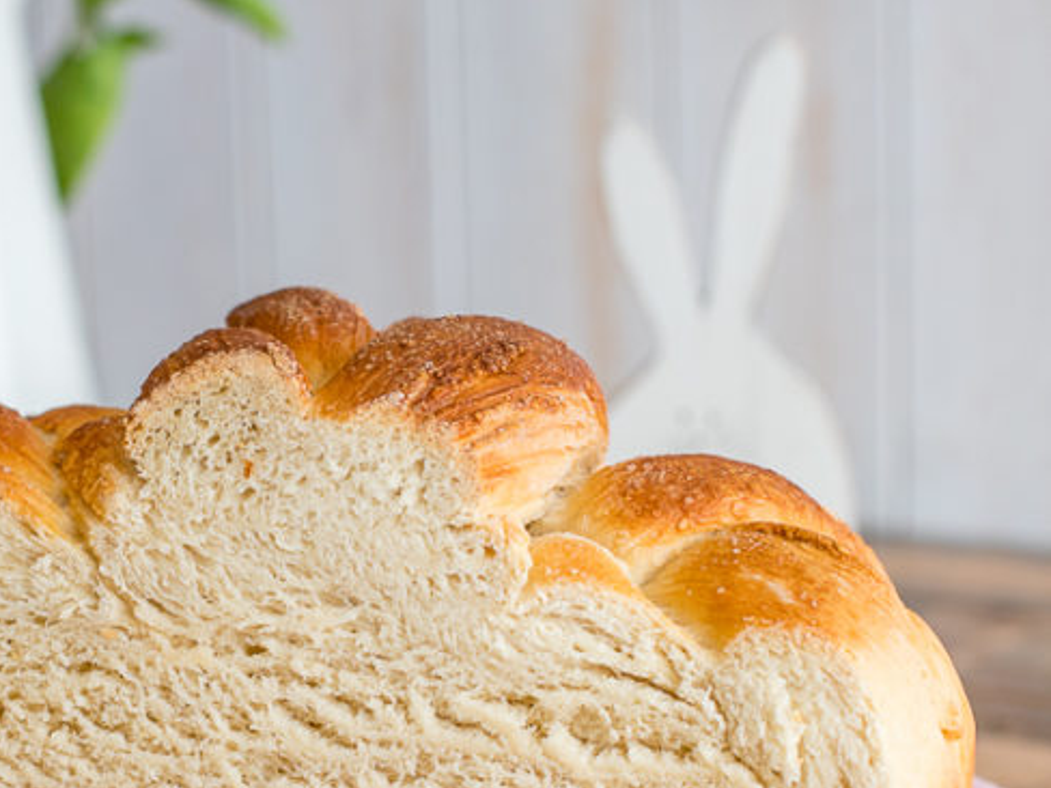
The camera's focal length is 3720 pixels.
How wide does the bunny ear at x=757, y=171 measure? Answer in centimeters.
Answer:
1.4
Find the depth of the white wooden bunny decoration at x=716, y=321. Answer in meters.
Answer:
0.742
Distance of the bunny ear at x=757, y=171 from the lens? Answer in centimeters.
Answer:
73.3
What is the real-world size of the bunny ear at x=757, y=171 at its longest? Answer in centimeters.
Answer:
5.5
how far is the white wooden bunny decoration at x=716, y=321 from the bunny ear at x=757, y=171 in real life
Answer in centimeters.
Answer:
3.1
